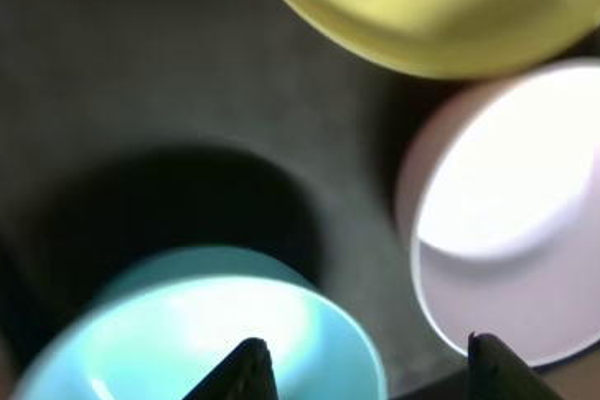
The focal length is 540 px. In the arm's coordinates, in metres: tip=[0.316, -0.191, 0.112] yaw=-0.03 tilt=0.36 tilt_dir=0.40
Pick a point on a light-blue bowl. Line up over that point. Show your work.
Light-blue bowl: at (101, 386)
Where the gripper would land: (254, 171)
Offset right in the picture ≈ -0.064 m
Offset up in the picture ≈ -0.081 m
Picture right, in the arm's axes = (cos(yaw), sin(yaw)) = (cos(-0.03), sin(-0.03)) = (1.000, -0.030)
Picture up, in the arm's axes = (-sin(yaw), cos(yaw)) = (0.030, 1.000)
Move = offset right × picture right + offset up × picture up = -0.064 × (1.000, -0.030) + (-0.081) × (0.030, 1.000) = (-0.066, -0.079) m
Goal = tip + move = (0.316, -0.191) + (-0.066, -0.079) = (0.250, -0.270) m
Distance to move = √((-0.066)² + (-0.079)²) = 0.103 m
Lined up to begin with (within 0.02 m)? 0.103 ≥ 0.02, so no
